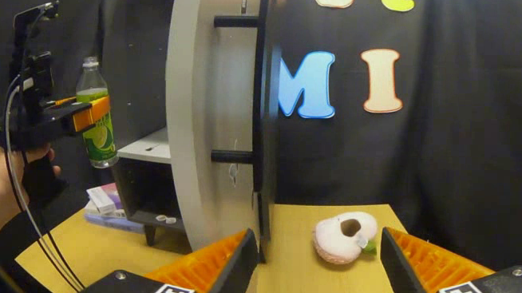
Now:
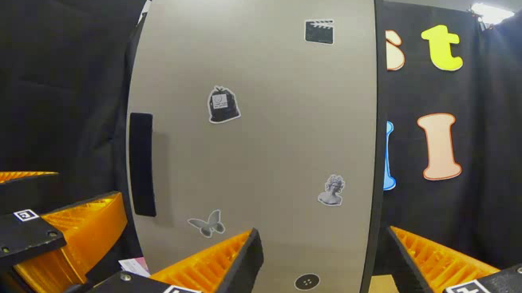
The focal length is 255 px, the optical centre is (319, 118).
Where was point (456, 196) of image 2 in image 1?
[395, 131]
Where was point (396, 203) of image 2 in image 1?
[335, 134]
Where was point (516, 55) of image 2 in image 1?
[468, 2]
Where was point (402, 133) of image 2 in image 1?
[344, 65]
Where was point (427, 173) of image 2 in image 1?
[367, 105]
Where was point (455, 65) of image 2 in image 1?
[405, 7]
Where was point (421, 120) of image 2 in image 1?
[364, 54]
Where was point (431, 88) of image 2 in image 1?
[378, 25]
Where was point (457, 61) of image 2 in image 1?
[408, 3]
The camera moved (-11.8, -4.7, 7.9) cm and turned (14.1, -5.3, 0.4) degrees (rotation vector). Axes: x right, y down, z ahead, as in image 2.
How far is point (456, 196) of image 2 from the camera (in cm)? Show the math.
In image 1: (395, 131)
Lens distortion: too large to triangulate
Depth by eye ≈ 80.2 cm
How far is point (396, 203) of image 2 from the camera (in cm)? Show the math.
In image 1: (335, 134)
Lens distortion: too large to triangulate
Depth by eye ≈ 80.1 cm
